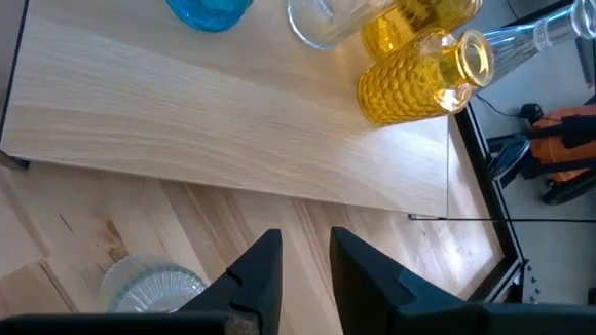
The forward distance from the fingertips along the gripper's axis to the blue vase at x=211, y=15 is 16.5 centimeters.
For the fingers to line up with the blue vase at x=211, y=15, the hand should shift 5.6 centimeters to the left.
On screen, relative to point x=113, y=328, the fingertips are higher.
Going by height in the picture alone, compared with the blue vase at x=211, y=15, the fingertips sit lower.
